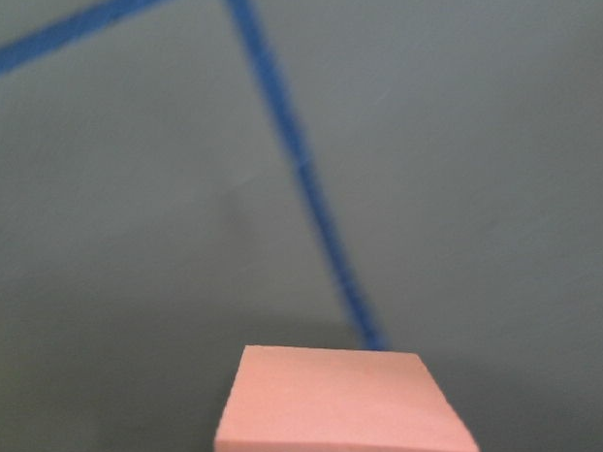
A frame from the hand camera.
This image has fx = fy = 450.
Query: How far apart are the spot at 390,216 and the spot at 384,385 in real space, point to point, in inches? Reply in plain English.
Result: Straight-line distance, the spot at 390,216 to the spot at 384,385: 3 in.
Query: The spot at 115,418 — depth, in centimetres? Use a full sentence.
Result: The estimated depth of the spot at 115,418 from the camera is 18 cm.
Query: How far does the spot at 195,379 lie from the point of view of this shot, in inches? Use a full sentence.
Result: The spot at 195,379 has a depth from the camera of 7 in.
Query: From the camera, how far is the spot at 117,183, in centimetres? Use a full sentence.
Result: From the lens, the spot at 117,183 is about 17 cm away.
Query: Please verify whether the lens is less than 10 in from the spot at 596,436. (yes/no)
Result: yes
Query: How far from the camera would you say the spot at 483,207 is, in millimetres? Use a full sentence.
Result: In camera coordinates, the spot at 483,207 has a depth of 177 mm.
